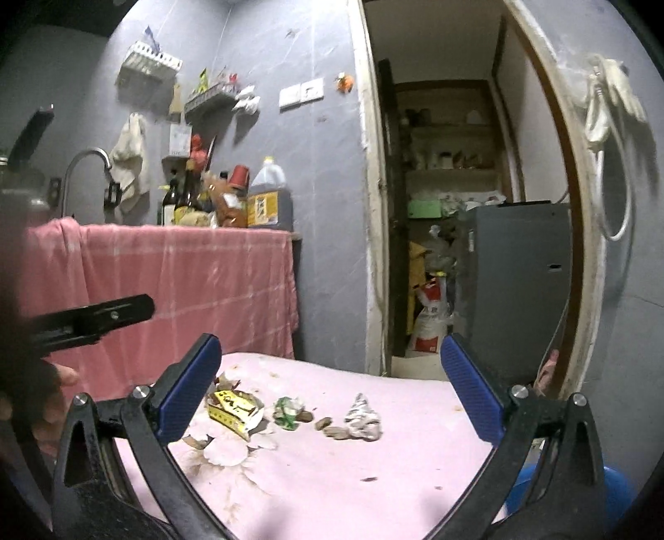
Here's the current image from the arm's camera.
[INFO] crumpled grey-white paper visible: Yes.
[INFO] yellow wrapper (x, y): (235, 409)
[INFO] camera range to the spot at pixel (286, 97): 76 centimetres.
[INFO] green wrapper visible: Yes.
